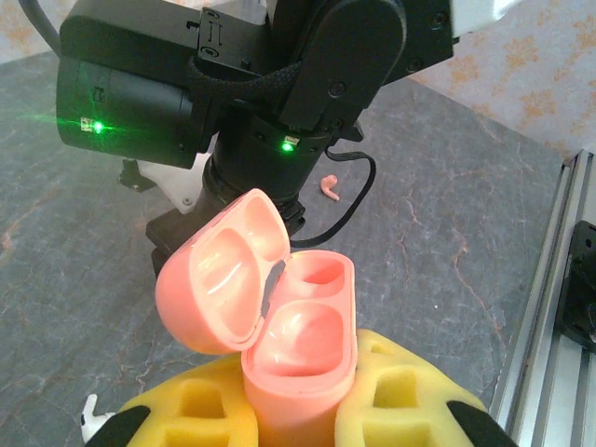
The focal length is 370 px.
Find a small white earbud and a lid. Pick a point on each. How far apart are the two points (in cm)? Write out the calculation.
Small white earbud: pixel (88, 412), depth ≈ 25.2 cm
Lid: pixel (224, 280), depth ≈ 7.3 cm
Gap in the image plane ≈ 17.6 cm
Depth gap = 25.2 - 7.3 = 17.9 cm
Straight-line distance = √(gap in the image plane² + depth gap²) = √(17.6² + 17.9²) = 25.1 cm
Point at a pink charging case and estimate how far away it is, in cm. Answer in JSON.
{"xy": [303, 340], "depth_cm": 7.6}
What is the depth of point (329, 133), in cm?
16.1
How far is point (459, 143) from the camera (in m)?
0.570
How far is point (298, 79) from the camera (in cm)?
13.6
